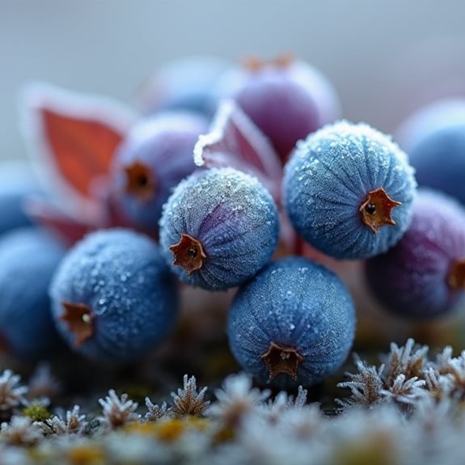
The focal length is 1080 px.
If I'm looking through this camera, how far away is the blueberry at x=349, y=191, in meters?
around 0.097 meters

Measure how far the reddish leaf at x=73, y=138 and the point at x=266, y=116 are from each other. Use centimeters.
around 2.3 centimeters

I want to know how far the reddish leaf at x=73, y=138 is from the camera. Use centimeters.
around 12.2 centimeters

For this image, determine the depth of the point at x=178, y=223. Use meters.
around 0.097 meters

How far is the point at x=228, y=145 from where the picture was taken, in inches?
around 4.1 inches

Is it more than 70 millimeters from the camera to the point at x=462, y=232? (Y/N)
Y

